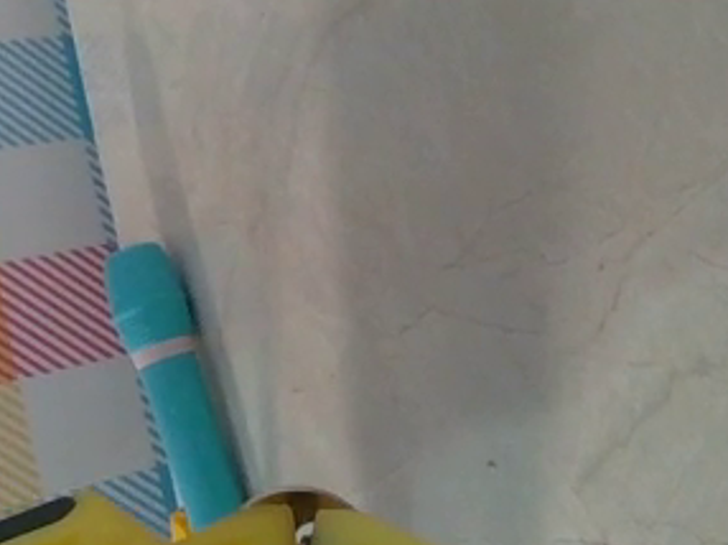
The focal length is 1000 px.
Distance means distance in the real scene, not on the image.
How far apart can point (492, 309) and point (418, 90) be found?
0.081 metres

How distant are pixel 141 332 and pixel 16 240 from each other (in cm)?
22.2

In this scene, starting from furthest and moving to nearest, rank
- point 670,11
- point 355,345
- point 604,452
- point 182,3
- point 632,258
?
point 182,3 → point 355,345 → point 604,452 → point 632,258 → point 670,11

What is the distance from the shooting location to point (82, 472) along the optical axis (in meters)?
0.731

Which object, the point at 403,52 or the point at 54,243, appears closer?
the point at 403,52

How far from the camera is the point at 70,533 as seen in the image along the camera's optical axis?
5.52 inches

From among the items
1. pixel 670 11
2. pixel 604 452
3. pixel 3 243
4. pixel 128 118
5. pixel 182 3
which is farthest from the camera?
pixel 3 243

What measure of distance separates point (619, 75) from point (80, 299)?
1.839 feet

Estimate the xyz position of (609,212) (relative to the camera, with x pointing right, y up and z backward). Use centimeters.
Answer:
(6.9, 1.8, -29.0)

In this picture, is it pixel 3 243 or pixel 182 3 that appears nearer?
pixel 182 3

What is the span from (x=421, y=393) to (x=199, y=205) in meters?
0.211

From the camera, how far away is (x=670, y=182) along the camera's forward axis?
269 millimetres

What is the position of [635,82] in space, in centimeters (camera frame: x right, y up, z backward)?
(7.3, 5.1, -27.2)

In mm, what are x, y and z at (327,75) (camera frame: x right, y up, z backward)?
(-16, 82, -409)

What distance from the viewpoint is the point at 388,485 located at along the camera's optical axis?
43.1 centimetres

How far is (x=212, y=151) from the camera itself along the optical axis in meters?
0.524

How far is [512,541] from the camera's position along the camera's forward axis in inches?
14.28

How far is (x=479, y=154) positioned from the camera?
33.4 cm

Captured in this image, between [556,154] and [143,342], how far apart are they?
0.331 metres

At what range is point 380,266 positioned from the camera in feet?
1.320

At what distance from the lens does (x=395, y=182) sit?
38.1cm

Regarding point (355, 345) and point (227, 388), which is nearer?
point (355, 345)

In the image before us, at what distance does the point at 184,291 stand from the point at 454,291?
27.4cm
